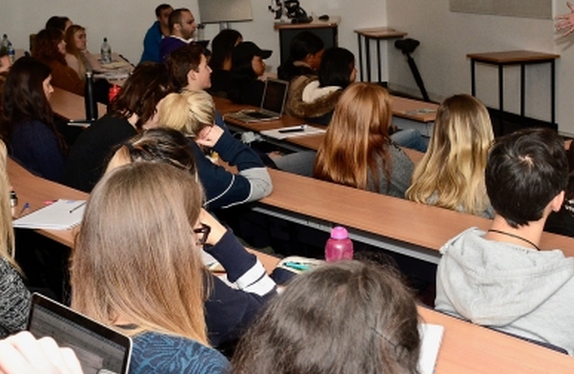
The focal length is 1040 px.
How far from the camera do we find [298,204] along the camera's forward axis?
177 inches

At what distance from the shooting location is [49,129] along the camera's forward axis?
5.47 m

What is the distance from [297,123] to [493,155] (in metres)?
4.02

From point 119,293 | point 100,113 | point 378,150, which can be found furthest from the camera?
point 100,113

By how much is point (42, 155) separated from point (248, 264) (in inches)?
104

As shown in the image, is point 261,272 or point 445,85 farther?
point 445,85

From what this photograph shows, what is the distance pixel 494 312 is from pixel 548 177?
40cm

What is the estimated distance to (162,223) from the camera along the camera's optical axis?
229 cm

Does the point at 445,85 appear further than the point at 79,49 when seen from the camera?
Yes

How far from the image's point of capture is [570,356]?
2644mm

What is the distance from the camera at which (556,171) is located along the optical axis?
289cm

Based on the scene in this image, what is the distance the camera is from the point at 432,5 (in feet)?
39.5

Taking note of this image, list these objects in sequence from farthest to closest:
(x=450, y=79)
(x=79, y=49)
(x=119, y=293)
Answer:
1. (x=450, y=79)
2. (x=79, y=49)
3. (x=119, y=293)

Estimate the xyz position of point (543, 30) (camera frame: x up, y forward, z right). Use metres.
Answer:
(1.52, 10.08, 2.50)

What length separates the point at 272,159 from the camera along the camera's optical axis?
5.56 meters

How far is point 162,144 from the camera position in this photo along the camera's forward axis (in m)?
3.66

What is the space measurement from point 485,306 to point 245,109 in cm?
492

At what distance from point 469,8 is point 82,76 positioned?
431 cm

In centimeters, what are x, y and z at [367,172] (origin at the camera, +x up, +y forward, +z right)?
(7, 484, 37)

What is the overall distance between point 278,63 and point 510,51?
3.48m

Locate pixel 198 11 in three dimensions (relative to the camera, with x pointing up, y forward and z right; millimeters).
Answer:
(2173, 12689, -1101)

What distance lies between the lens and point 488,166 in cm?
297

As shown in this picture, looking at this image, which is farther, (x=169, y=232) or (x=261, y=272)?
(x=261, y=272)
